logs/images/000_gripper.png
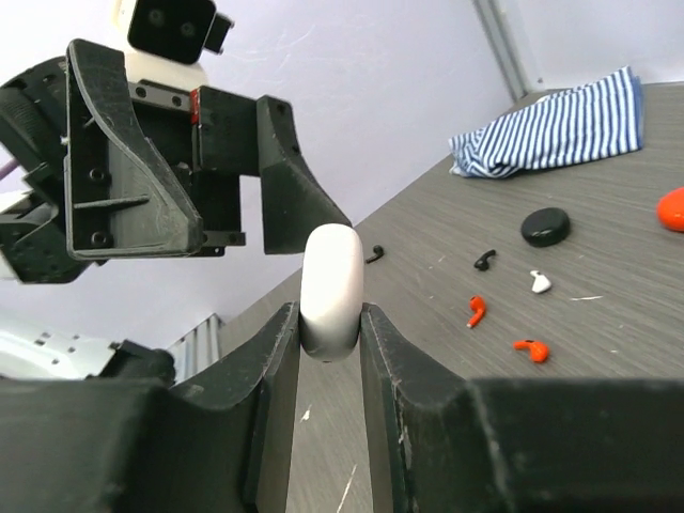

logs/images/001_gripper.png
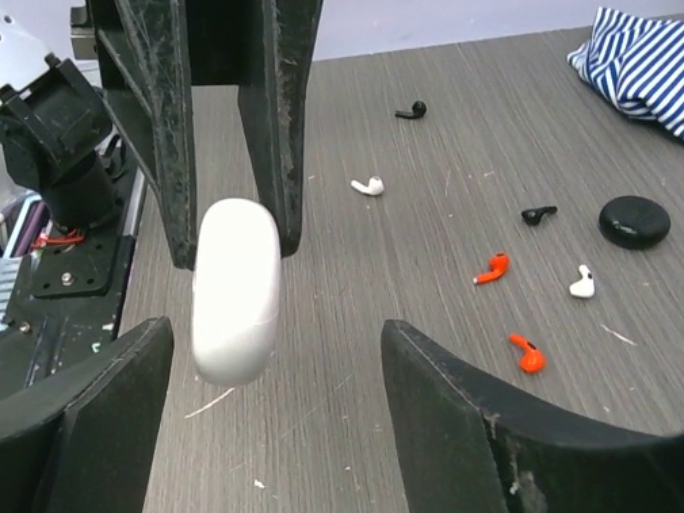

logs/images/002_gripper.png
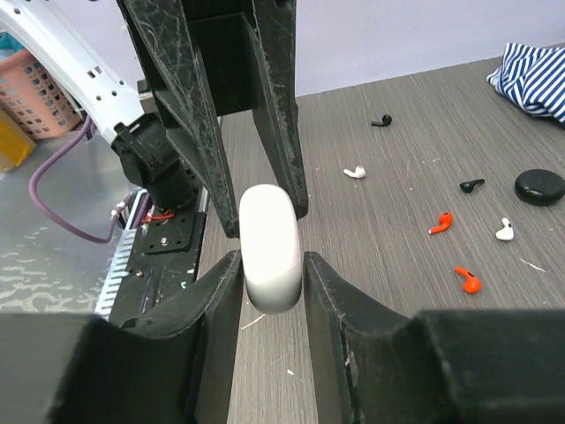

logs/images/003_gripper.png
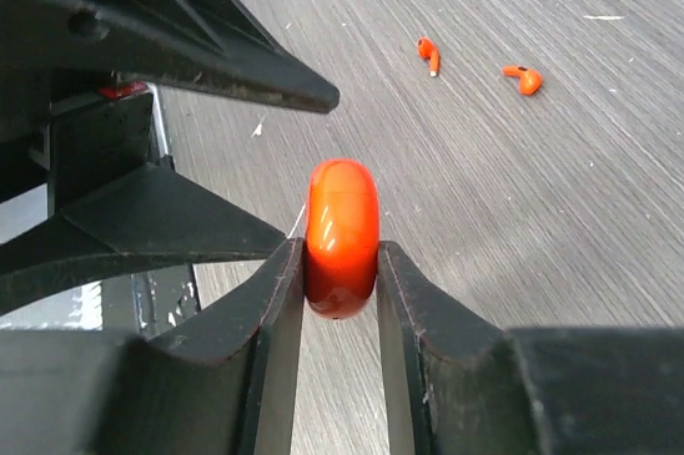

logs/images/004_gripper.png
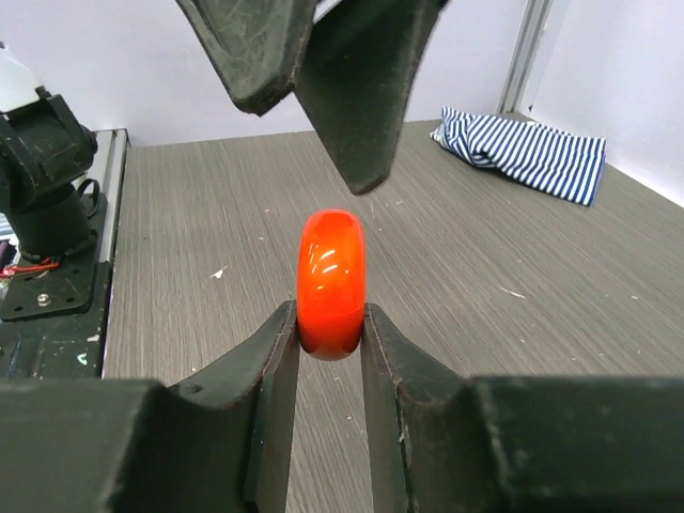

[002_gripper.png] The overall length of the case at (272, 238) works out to 4.6 centimeters.
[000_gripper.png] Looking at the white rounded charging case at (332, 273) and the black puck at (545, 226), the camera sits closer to the white rounded charging case.
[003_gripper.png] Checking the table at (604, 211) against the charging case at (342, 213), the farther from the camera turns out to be the table.
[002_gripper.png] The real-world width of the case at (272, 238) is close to 2.0 centimeters.
